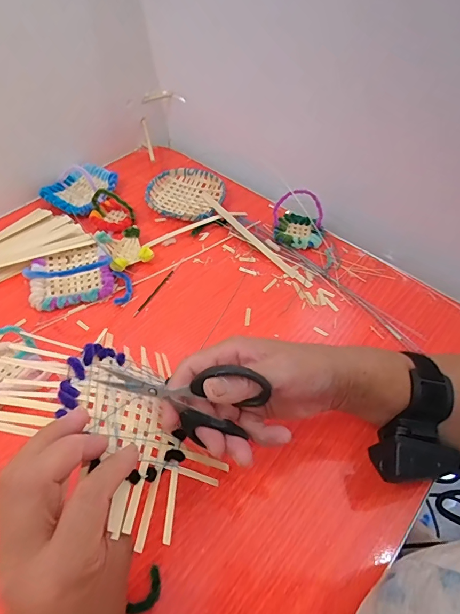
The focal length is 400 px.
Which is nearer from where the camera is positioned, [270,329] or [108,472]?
[108,472]

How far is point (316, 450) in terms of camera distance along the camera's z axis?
1.183ft

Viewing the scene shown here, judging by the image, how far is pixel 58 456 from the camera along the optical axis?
8.48 inches

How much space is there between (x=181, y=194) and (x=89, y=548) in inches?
18.93

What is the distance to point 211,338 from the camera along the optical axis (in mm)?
439

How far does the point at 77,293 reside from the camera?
463 mm

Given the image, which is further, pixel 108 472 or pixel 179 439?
pixel 179 439

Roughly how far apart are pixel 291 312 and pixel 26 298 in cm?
30.2

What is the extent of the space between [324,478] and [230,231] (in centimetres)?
31.8

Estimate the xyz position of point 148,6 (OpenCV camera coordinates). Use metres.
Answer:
(-0.114, -0.420, 0.558)

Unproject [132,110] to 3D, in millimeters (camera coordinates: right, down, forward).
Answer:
(-154, -310, 629)

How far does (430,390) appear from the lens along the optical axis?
0.32 metres

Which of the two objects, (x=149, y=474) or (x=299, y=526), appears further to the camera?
(x=299, y=526)

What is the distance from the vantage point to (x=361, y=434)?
368 mm

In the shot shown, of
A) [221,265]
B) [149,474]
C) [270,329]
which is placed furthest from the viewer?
[221,265]

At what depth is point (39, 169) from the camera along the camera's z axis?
2.093 feet

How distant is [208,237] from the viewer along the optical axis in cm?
53.8

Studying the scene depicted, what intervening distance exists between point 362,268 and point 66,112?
0.49 m

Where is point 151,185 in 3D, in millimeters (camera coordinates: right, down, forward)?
(-112, -174, 570)

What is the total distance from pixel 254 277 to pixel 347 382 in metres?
0.22

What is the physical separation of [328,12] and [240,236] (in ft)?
0.91

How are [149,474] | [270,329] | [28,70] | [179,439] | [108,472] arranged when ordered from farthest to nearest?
[28,70] → [270,329] → [179,439] → [149,474] → [108,472]

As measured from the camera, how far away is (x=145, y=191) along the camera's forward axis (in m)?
0.56
